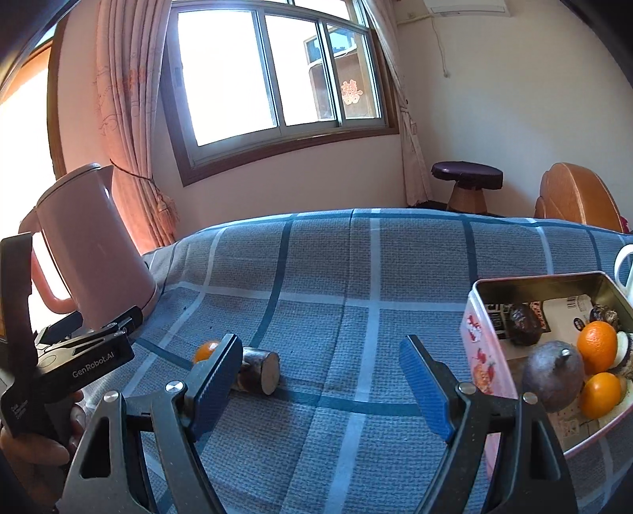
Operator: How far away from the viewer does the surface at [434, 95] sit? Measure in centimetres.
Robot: Approximately 164.6 centimetres.
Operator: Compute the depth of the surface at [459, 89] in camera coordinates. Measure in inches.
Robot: 56.9 inches, roughly.
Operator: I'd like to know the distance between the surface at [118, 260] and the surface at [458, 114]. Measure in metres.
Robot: 2.515 metres or so.
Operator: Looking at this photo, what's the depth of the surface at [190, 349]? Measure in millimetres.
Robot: It's about 215 millimetres away.
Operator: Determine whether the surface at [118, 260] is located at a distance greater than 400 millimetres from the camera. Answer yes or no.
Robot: no
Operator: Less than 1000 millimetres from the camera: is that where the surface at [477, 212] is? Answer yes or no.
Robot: no
